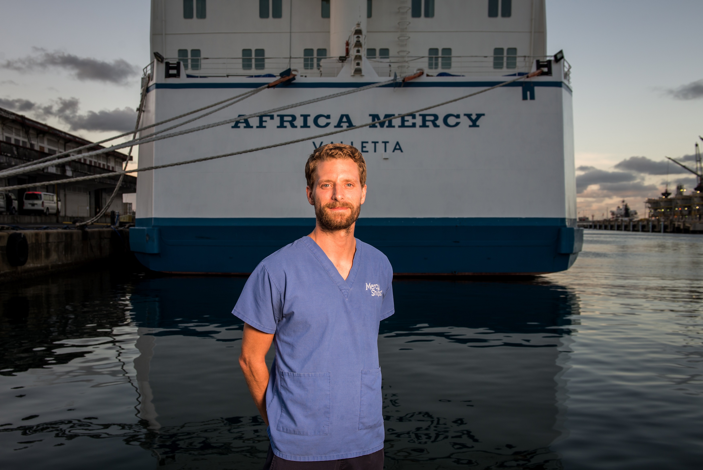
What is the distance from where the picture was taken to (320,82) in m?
11.9

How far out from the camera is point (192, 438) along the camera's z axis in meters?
3.66

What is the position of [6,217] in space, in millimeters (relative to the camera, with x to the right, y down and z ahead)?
(-16493, -811, 25172)

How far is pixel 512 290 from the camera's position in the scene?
11.5 metres

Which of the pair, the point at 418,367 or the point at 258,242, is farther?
the point at 258,242

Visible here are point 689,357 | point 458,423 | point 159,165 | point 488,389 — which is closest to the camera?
point 458,423

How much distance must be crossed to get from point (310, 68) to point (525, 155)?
6.10 m

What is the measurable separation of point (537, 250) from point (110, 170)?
56.3 meters

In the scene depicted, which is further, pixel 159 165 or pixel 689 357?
pixel 159 165

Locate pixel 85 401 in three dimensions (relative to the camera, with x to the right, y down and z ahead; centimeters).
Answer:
(-223, 139, 441)

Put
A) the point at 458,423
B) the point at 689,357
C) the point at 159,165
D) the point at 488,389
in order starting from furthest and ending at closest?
1. the point at 159,165
2. the point at 689,357
3. the point at 488,389
4. the point at 458,423

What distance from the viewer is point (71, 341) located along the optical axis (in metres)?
6.72

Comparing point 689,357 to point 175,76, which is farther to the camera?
point 175,76

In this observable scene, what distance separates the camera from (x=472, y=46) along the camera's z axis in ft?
46.2

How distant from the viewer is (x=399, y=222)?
1181 cm

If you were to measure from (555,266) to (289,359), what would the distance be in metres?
11.4

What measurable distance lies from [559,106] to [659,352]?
7.16 meters

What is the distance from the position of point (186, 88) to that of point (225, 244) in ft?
12.2

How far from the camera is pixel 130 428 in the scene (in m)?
3.83

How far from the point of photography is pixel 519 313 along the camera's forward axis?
8.80 metres

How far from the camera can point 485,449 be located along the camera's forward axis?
11.6ft

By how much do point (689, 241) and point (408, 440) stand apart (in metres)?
60.4

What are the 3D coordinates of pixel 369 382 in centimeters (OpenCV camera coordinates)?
(7, 54, 193)
